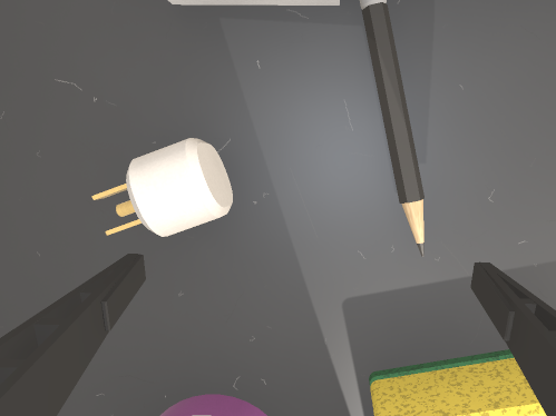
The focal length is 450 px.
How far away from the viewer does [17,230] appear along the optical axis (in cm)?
18.9

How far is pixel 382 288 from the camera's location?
0.17 meters

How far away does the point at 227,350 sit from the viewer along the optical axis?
0.18 m

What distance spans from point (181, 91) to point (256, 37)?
0.04 m

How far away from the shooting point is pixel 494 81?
15.9 cm

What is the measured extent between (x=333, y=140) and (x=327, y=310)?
0.07 metres

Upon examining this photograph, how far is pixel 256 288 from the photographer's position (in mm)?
179

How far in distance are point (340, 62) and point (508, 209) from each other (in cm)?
8.4

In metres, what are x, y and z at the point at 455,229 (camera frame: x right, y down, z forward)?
(0.067, 0.008, 0.167)

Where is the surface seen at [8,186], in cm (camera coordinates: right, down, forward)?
(-10.7, -0.9, 18.8)

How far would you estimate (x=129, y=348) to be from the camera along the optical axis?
0.19 metres

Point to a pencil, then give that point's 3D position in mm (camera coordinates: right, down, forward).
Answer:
[392, 102], at (41, -37, 156)

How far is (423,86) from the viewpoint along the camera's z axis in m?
0.16

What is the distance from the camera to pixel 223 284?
0.593 feet

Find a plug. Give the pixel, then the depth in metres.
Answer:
[174,188], 0.142 metres
